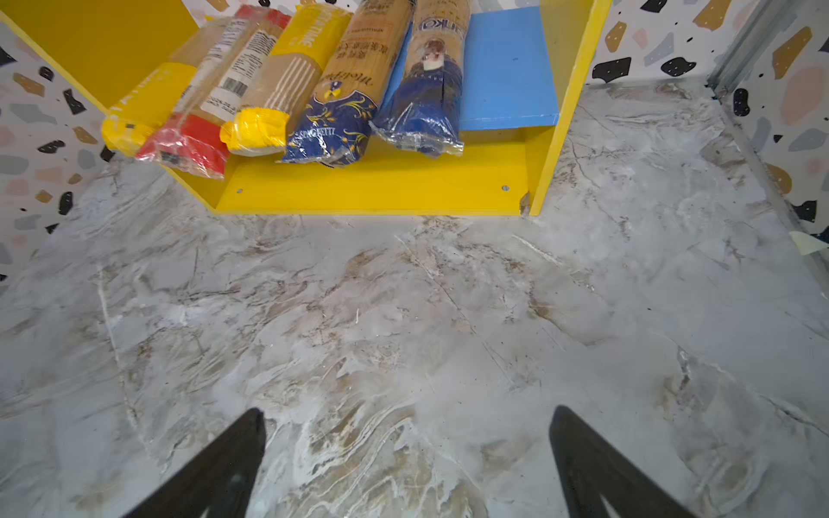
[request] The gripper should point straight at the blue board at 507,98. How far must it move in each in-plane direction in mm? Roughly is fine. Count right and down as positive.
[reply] 103, -89
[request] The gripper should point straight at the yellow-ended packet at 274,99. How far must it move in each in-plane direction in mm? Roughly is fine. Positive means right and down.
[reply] -128, -88
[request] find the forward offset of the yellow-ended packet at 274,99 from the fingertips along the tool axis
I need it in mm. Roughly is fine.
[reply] 261
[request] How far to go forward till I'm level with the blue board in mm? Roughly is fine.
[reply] 262
